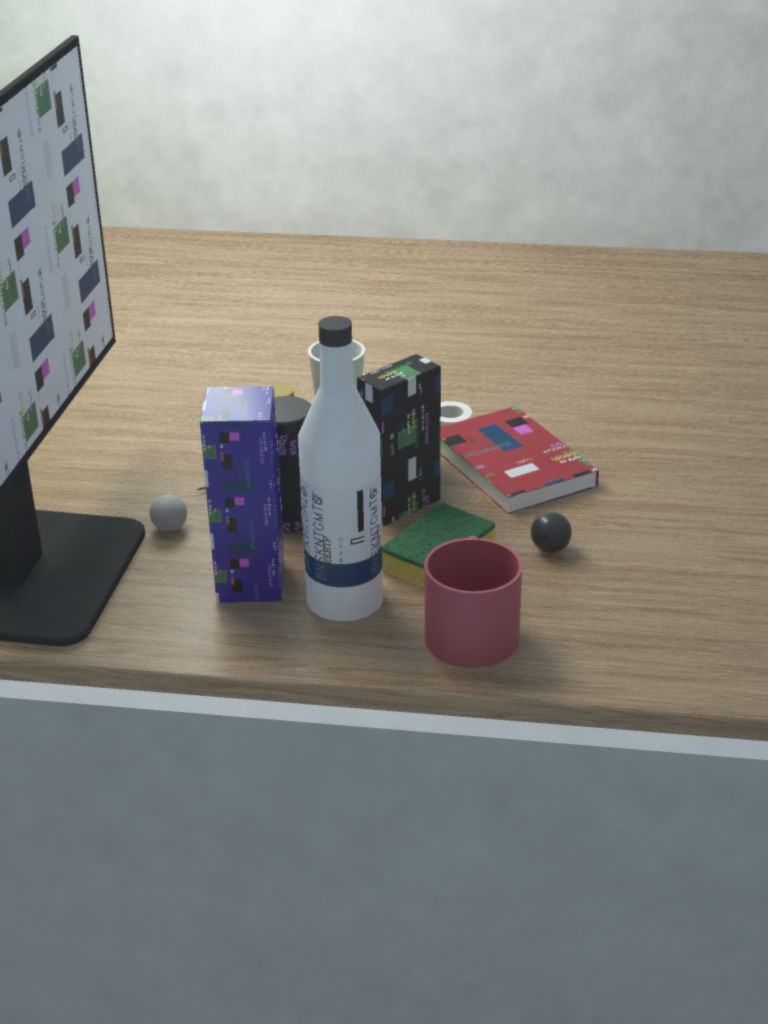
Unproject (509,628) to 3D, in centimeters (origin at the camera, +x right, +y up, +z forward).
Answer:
(11.6, -10.8, 141.1)

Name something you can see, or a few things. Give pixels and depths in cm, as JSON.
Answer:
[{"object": "ball", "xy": [551, 532], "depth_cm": 155.1}, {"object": "bottle", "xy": [340, 487], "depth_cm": 140.2}]

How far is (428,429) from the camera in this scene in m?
1.61

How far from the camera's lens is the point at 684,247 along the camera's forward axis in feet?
7.38

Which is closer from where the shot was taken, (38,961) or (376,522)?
(38,961)

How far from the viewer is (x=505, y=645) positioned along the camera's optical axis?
141.8cm

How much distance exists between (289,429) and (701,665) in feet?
1.55

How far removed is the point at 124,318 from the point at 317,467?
774mm

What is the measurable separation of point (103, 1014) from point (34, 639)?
35.3 cm

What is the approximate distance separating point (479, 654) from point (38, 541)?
47.8cm

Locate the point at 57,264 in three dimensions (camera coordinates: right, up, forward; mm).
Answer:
(-327, 248, 1523)

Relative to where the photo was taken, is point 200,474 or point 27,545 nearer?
point 27,545

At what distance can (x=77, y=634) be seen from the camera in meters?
1.46

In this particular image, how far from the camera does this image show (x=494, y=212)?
7.418 feet

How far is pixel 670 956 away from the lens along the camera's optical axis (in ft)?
3.88

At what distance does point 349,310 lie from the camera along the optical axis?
2.09 m

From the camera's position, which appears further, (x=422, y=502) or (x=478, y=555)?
(x=422, y=502)

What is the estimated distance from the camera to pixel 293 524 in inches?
63.26
